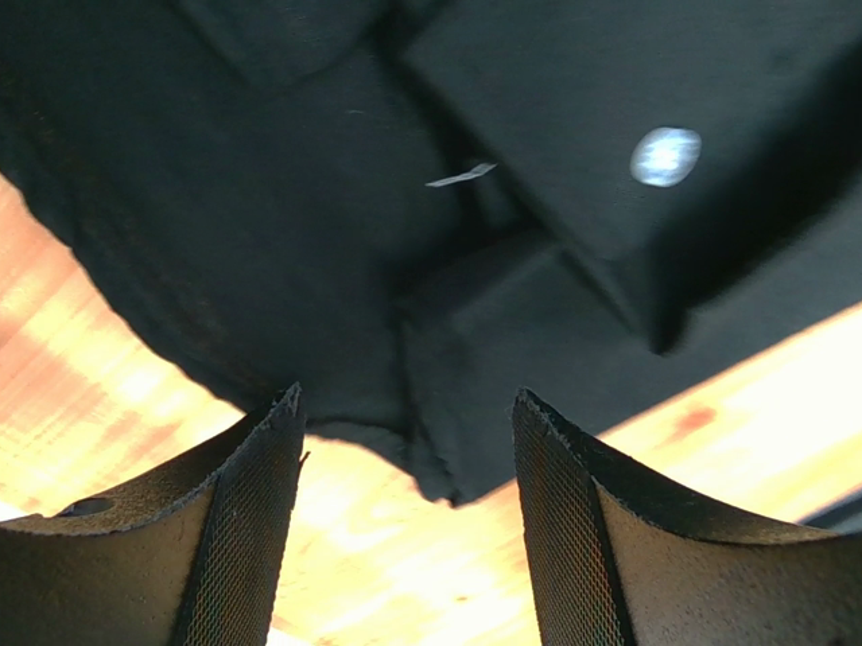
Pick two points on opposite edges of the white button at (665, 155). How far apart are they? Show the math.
Physical size ≈ 1.4 cm
Opposite edges: (659, 186), (671, 128)
Size in pixels = sqrt((671 - 659)^2 + (186 - 128)^2) = 59 px
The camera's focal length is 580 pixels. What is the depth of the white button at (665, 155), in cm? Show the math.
Depth = focal length * physical size / size in pixels = 580 * 1.4 / 59 = 13.8 cm
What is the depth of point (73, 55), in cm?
10.4
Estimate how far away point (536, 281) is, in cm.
15.6
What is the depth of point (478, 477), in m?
0.202
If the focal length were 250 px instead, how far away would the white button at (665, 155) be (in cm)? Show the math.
Depth = focal length * physical size / size in pixels = 250 * 1.4 / 59 = 5.9 cm
